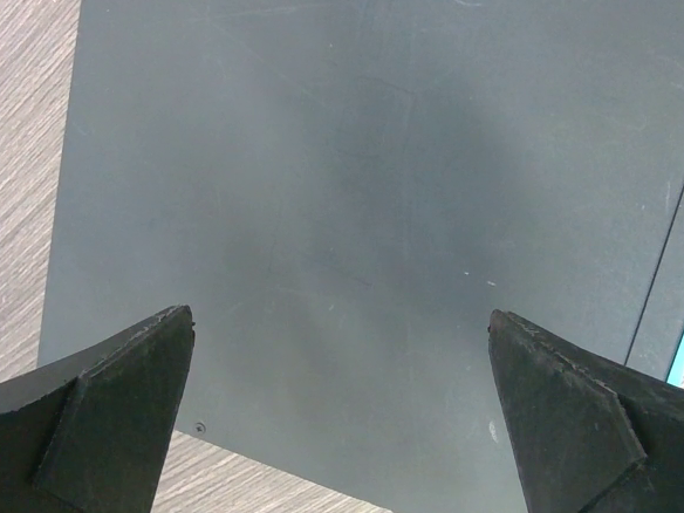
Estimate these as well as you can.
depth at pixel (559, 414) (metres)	0.10
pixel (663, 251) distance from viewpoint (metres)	0.18
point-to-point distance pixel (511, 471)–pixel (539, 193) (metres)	0.11
